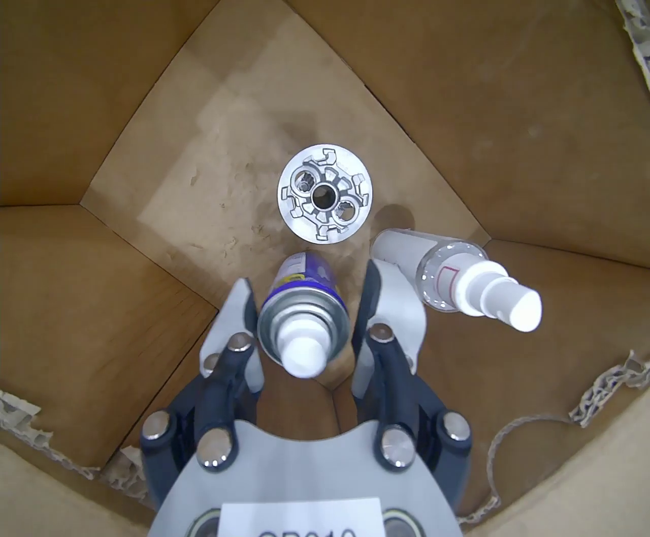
is the spray can at x=302, y=304 further away than 0.05 meters from cam
Yes.
is the round metal disc at x=326, y=202 closer than 0.1 meters to the camera
No.
By what amount is the spot at pixel x=98, y=202 deeper than the spot at pixel x=194, y=25, in meters? Round it. Answer in a sentence.
It's 0.04 meters deeper.
Could you work out the distance between the spot at pixel x=252, y=23 and the spray can at x=302, y=304, in meters? Round it. Tell me briefly.
About 0.22 meters.
